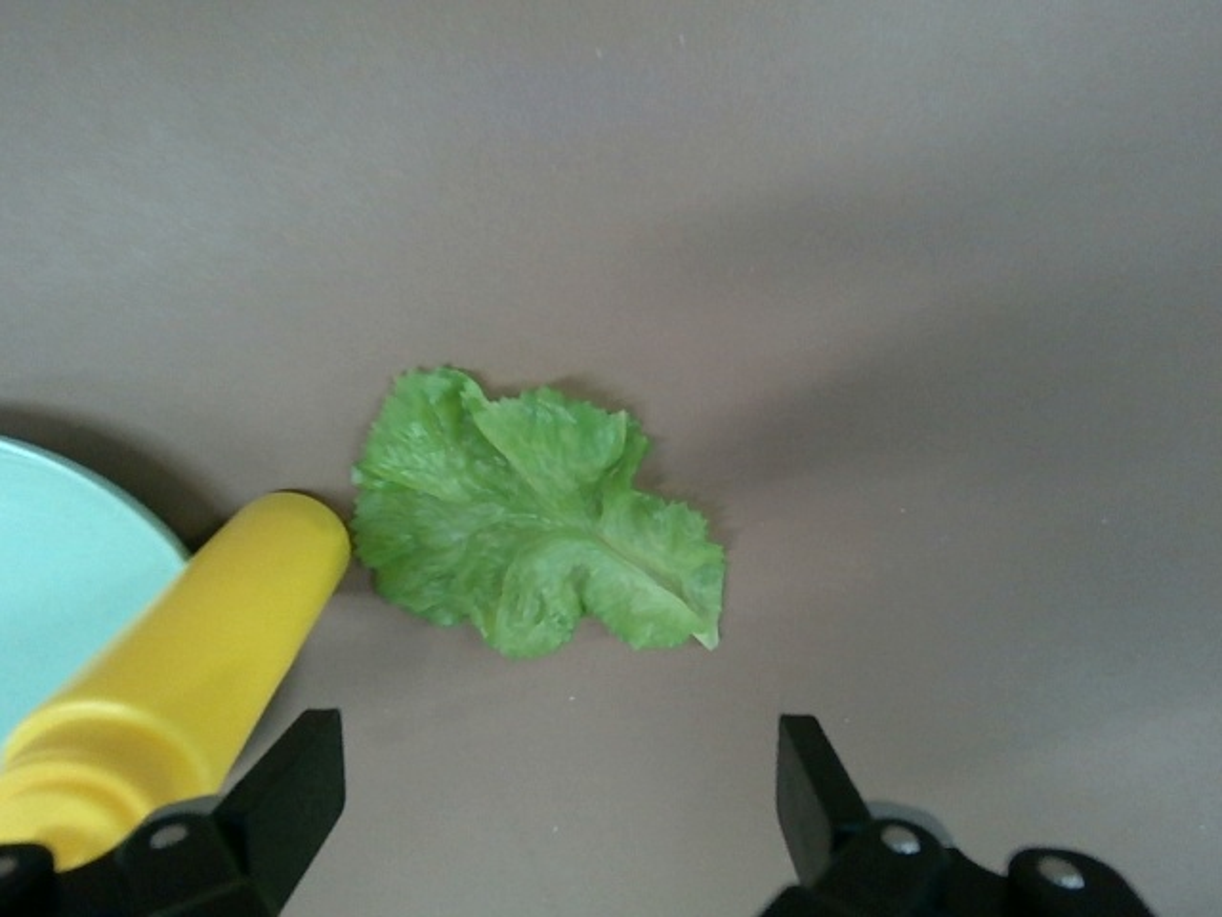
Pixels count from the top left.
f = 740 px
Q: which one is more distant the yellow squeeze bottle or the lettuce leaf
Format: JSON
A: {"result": "lettuce leaf"}
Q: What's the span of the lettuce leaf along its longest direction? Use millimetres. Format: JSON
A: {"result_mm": 153}
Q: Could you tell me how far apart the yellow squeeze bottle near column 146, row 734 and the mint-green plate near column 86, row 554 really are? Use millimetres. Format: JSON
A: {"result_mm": 164}
